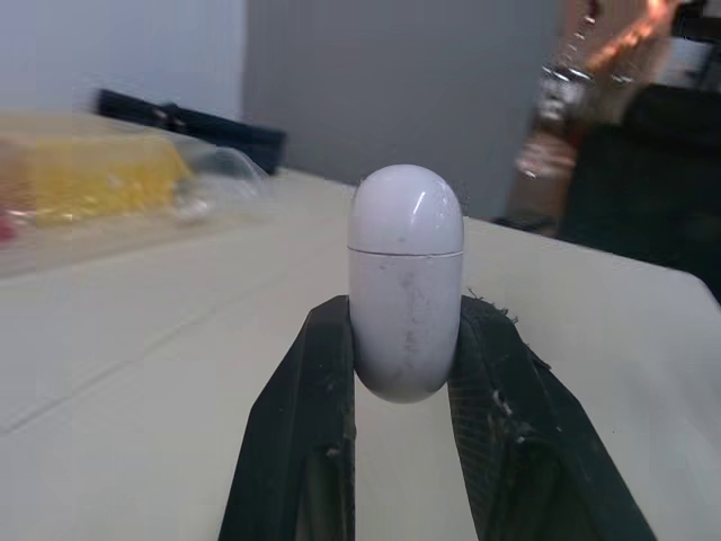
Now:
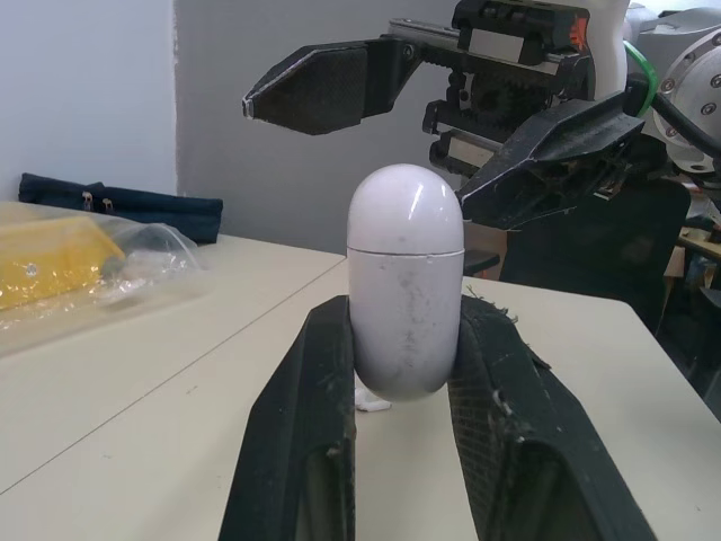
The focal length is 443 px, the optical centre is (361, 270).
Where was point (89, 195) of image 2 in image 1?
[164, 115]
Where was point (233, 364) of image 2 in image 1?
[297, 291]
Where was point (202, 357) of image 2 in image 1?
[268, 281]
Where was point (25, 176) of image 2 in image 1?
[104, 92]
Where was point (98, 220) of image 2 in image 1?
[173, 139]
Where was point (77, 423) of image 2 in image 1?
[159, 326]
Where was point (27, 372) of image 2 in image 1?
[113, 276]
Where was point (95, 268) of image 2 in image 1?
[169, 186]
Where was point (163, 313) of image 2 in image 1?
[231, 236]
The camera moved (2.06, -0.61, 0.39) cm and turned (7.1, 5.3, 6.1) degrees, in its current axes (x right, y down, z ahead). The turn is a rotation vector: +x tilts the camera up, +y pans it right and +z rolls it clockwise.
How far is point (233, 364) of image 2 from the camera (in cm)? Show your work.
Same point in image 1: (297, 291)
Lens distortion: small
Corrected for the turn = (297, 291) rotated by (-7.1, -5.3, -6.1) degrees = (259, 357)
Shift in x = 259 − 233 = 26 px
Pixels from centre = 259 − 361 = -102 px
Depth = (focal length × move right − pixels from centre × move ahead) / shift = (443 × 2.06 − (-102) × 0.39) / 26 = (912.58 − (-39.78)) / 26 = 952.36 / 26 = 36.6 cm
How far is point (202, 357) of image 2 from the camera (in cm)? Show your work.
Same point in image 1: (268, 281)
Lens distortion: small
Corrected for the turn = (268, 281) rotated by (-7.1, -5.3, -6.1) degrees = (228, 350)
Shift in x = 228 − 202 = 26 px
Pixels from centre = 228 − 361 = -133 px
Depth = (focal length × move right − pixels from centre × move ahead) / shift = (443 × 2.06 − (-133) × 0.39) / 26 = (912.58 − (-51.87)) / 26 = 964.45 / 26 = 37.1 cm
